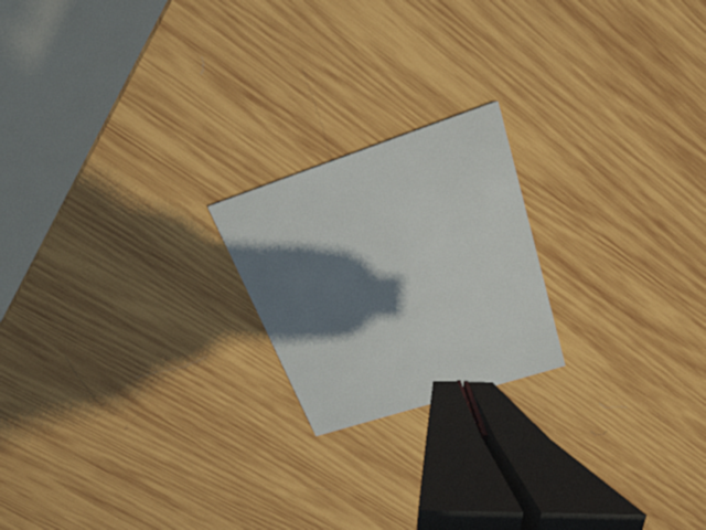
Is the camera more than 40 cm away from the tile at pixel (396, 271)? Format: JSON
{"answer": false}
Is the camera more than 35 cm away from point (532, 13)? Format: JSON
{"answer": false}
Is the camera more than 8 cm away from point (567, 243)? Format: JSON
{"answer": true}
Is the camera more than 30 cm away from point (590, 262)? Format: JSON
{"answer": false}
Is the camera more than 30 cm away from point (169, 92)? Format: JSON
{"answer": false}
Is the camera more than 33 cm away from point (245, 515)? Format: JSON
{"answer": false}
